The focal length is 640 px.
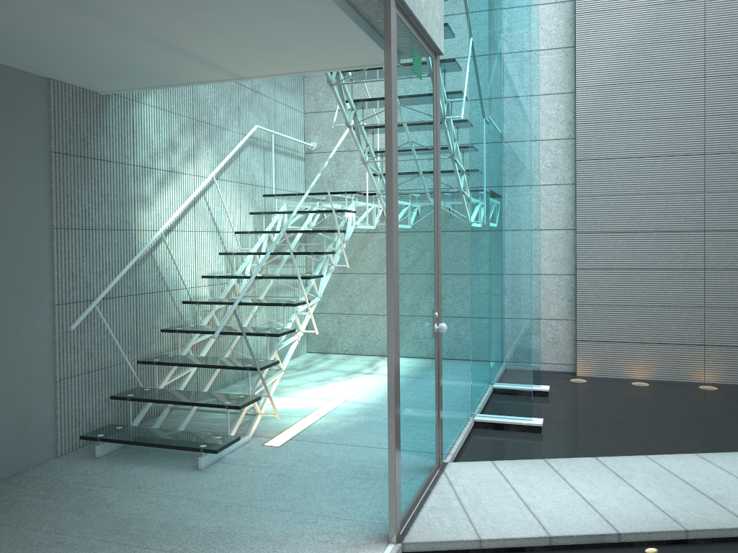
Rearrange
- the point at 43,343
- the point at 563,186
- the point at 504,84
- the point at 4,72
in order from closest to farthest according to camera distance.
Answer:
the point at 4,72 → the point at 43,343 → the point at 504,84 → the point at 563,186

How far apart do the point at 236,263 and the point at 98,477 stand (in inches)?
91.0

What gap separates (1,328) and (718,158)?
5148 mm

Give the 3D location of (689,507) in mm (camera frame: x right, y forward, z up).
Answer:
(1337, 2665, -1059)

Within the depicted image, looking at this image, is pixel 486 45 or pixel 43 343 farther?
pixel 486 45

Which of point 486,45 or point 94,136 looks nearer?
point 94,136

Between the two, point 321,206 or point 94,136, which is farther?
point 321,206

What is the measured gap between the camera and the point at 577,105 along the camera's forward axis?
17.9 feet

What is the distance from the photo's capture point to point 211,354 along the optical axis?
4799 millimetres

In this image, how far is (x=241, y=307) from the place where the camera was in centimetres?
524

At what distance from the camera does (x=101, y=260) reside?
371 cm

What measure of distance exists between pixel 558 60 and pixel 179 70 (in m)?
3.70

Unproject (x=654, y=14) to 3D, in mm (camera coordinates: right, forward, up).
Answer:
(2348, 5261, 1975)

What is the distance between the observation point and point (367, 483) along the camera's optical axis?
2974 mm

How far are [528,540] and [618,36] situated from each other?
4.39 meters

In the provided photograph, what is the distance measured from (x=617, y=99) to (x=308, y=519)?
4.33m

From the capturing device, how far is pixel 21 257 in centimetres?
319

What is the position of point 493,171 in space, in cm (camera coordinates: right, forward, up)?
(78, 401, 52)

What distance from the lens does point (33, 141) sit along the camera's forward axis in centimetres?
326

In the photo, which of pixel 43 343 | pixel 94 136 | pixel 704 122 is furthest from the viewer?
pixel 704 122

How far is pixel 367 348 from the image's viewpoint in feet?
20.6

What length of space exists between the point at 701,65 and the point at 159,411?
4902 millimetres

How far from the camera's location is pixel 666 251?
5.27 meters
